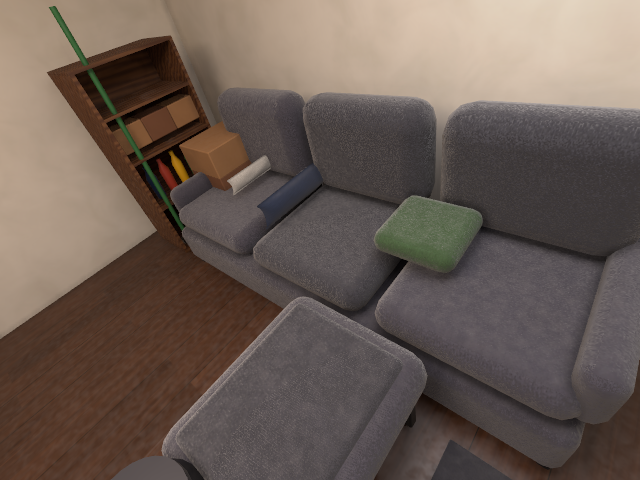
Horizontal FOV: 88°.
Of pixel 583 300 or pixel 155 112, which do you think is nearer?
pixel 583 300

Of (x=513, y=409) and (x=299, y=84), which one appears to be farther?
(x=299, y=84)

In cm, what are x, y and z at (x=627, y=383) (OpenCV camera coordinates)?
(88.7, 41.4, 95.5)

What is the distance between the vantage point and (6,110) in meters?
2.242

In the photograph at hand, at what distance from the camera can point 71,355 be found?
2315 mm

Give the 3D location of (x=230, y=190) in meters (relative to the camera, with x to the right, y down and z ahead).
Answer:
(-0.675, -0.373, 2.495)

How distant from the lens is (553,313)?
4.133 feet

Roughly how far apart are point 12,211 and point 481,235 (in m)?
3.151

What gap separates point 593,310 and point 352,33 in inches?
70.32

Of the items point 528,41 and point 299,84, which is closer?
point 528,41

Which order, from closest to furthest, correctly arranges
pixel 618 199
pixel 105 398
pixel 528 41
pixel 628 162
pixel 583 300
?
1. pixel 628 162
2. pixel 618 199
3. pixel 583 300
4. pixel 528 41
5. pixel 105 398

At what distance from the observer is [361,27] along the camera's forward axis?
1841 millimetres

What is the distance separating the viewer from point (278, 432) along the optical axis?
1101 millimetres

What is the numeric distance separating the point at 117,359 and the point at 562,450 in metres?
2.429

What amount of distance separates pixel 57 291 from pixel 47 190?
0.863 metres

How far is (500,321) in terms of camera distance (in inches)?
50.40

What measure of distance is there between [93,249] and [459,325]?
3016 millimetres

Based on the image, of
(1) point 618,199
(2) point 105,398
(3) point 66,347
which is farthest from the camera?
(3) point 66,347

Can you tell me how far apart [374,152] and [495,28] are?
0.735m

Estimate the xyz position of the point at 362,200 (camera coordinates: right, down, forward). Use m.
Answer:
(0.263, -0.245, 2.052)

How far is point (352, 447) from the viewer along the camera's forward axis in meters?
1.040

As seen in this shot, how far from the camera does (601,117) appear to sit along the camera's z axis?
1.127m

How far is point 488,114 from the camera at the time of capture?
1.325 metres
